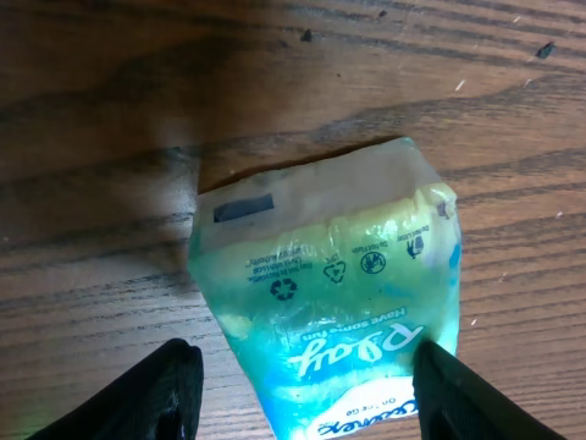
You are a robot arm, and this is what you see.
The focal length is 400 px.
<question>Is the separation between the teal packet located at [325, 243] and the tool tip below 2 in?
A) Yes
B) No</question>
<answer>A</answer>
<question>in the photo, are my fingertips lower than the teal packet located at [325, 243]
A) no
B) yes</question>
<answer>B</answer>
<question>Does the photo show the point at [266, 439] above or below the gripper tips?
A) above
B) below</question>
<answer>B</answer>
